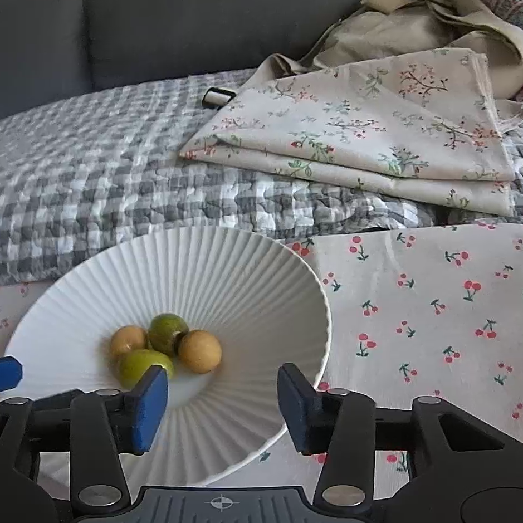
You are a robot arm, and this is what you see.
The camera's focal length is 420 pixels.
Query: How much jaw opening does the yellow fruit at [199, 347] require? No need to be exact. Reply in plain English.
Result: Probably around 3 cm.
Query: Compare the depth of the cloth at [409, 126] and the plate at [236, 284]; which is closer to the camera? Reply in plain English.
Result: The plate, it seems.
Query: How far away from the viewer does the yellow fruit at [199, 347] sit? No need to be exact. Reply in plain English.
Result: I'd estimate 25 cm.
